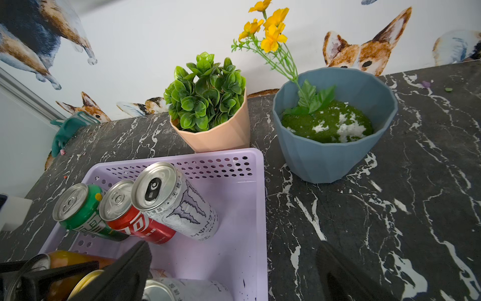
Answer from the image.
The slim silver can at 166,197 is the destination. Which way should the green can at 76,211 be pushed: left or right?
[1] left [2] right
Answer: [2] right
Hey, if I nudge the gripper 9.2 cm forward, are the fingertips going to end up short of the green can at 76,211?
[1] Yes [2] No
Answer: [1] Yes
